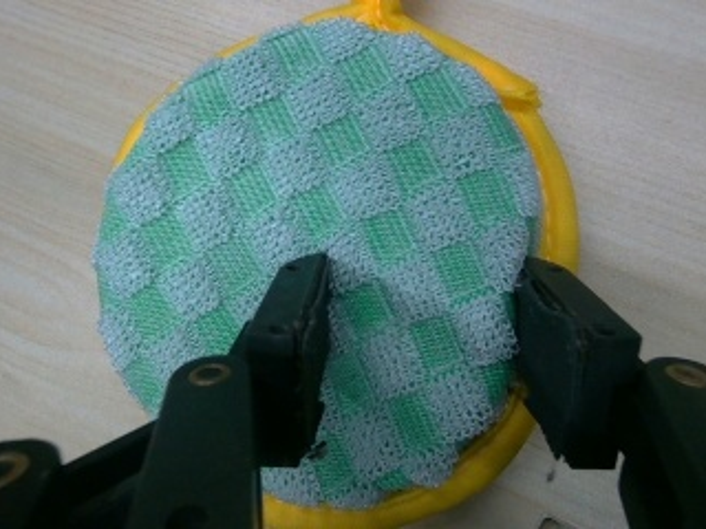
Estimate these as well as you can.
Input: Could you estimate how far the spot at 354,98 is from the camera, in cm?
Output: Around 10.3 cm.
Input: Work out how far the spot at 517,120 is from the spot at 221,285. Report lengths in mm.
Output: I get 79 mm.
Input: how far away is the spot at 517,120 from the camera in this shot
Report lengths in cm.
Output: Its depth is about 11.4 cm.
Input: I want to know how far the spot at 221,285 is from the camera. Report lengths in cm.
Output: About 10.7 cm from the camera.
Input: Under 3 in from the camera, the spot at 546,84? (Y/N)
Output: N.
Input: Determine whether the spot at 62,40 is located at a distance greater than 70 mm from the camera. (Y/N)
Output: Y.
